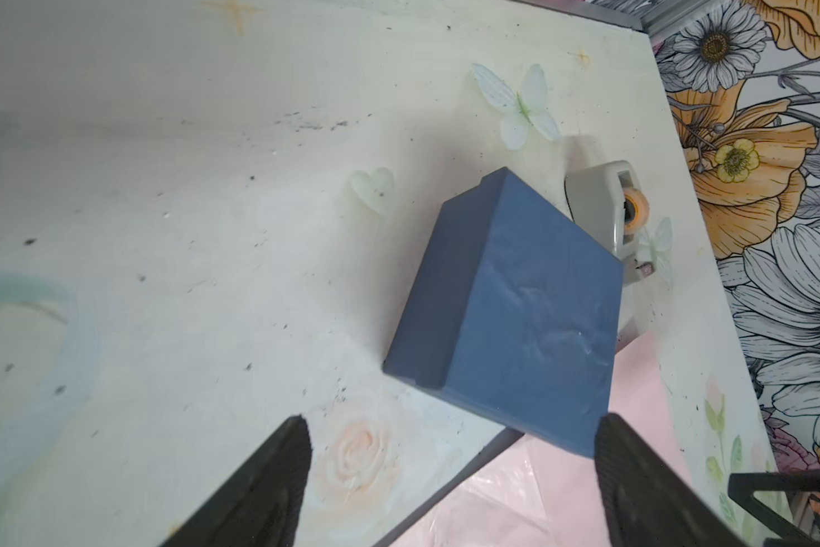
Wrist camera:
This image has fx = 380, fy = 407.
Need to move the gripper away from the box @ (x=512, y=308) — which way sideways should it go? left
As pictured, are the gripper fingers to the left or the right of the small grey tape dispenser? left
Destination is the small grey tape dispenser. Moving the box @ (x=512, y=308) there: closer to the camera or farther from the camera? farther
